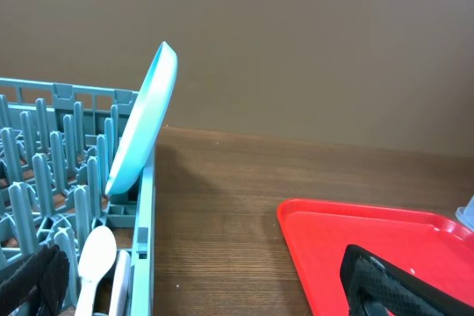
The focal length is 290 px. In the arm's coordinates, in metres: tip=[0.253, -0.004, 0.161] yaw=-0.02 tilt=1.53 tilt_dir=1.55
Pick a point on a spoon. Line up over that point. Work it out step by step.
Spoon: pixel (97, 255)
Going straight down, the gripper lands: below the picture
Error right in the picture: about -0.074 m
Error up in the picture: about 0.109 m
Picture right, in the arm's axes = (cos(yaw), sin(yaw)) = (cos(-0.02), sin(-0.02)) = (1.000, -0.020)
Picture up, in the arm's axes = (-sin(yaw), cos(yaw)) = (0.020, 1.000)
Move = error right * picture right + error up * picture up = -0.074 * (1.000, -0.020) + 0.109 * (0.020, 1.000) = (-0.072, 0.110) m
Goal = tip + move = (0.253, -0.004) + (-0.072, 0.110) = (0.181, 0.106) m
Distance to move = sqrt((-0.072)^2 + 0.110^2) = 0.131 m
Lined up before the move (within 0.02 m)? 0.131 >= 0.02, so no
